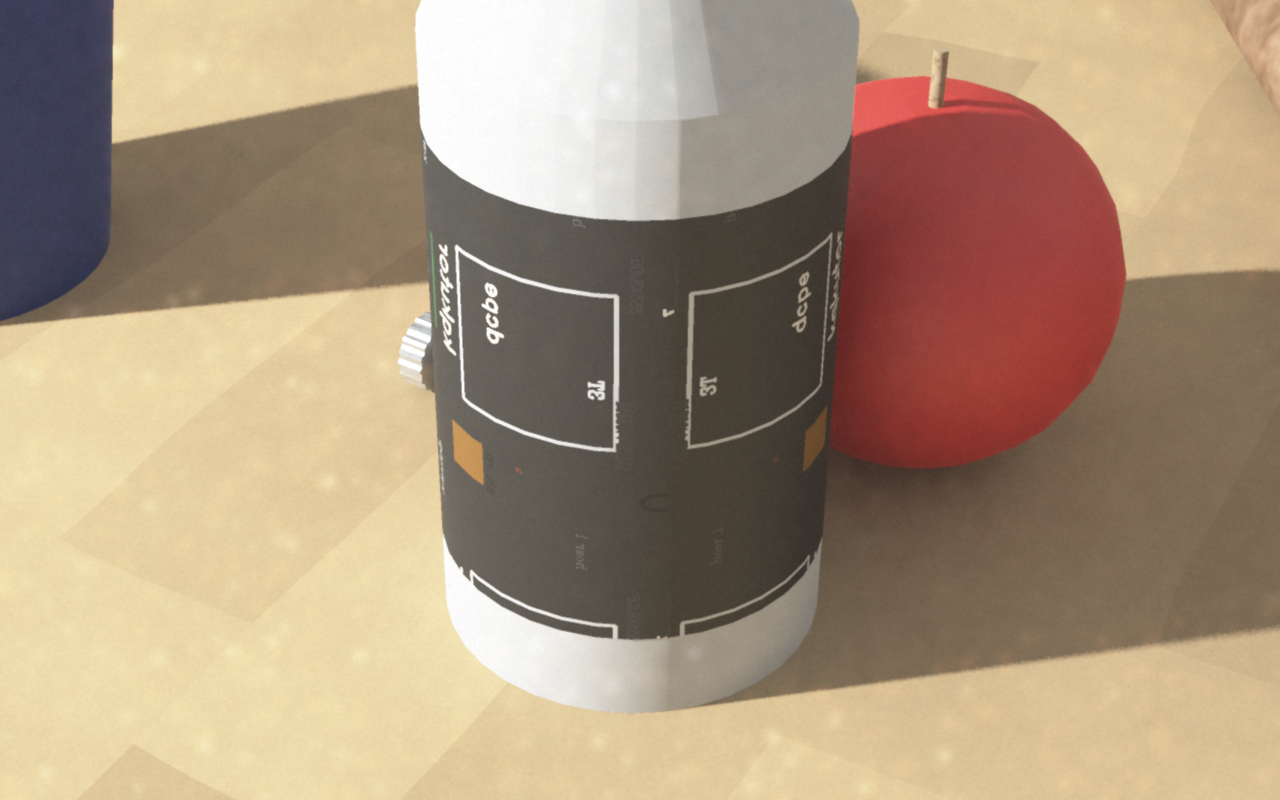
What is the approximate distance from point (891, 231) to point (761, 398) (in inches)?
2.07

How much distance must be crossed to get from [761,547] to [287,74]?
23.4cm

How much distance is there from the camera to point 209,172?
18.42 inches

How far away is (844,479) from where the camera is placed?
0.380 metres

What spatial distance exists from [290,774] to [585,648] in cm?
4.7

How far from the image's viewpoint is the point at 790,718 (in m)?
0.330

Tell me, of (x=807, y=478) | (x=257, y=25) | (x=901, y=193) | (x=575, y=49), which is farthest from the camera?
(x=257, y=25)

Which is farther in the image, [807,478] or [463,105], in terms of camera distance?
[807,478]

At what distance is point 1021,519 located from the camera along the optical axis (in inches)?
14.59

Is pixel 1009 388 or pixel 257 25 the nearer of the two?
pixel 1009 388

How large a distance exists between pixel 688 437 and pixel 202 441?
4.76 inches

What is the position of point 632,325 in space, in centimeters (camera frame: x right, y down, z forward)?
(-0.1, -1.0, 28.9)

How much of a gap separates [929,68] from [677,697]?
230 mm

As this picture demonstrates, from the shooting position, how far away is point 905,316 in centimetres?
34.2

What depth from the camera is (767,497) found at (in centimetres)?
31.5

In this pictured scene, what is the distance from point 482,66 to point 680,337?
0.148ft

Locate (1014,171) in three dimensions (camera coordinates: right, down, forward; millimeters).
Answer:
(60, -37, 347)

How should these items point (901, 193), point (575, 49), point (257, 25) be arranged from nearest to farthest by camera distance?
point (575, 49), point (901, 193), point (257, 25)

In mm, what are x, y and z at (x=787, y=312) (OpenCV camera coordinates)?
(20, -12, 298)

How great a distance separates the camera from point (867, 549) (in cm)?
36.4

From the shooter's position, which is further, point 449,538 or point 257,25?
point 257,25

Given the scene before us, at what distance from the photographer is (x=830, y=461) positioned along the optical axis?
38.4 centimetres

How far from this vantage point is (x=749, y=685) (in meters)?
0.335
